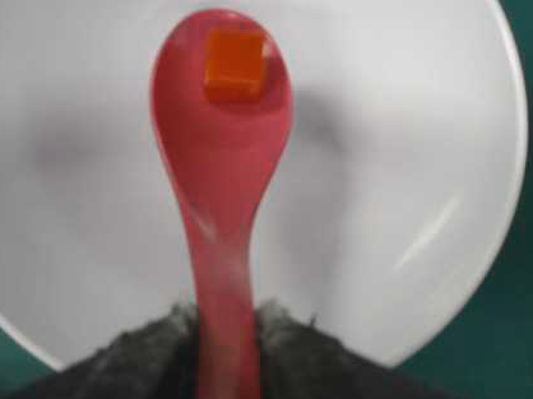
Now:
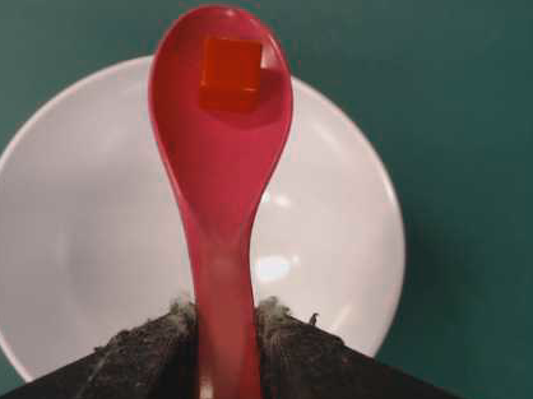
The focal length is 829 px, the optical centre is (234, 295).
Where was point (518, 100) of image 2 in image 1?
out of view
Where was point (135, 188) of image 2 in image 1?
[142, 33]
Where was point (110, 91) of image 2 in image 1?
out of view
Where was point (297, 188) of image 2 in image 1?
[365, 33]
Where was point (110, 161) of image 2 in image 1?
out of view
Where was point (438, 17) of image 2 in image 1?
out of view
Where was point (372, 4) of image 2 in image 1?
out of view
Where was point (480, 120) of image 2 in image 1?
out of view
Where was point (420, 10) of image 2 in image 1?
out of view
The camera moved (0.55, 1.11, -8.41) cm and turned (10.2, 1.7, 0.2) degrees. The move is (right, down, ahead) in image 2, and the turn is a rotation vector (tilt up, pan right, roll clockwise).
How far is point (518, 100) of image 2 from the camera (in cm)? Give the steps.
Same point in image 1: out of view, so can't triangulate
Estimated depth ≈ 40.0 cm
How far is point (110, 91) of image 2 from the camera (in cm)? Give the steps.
Same point in image 1: out of view, so can't triangulate
Estimated depth ≈ 31.9 cm
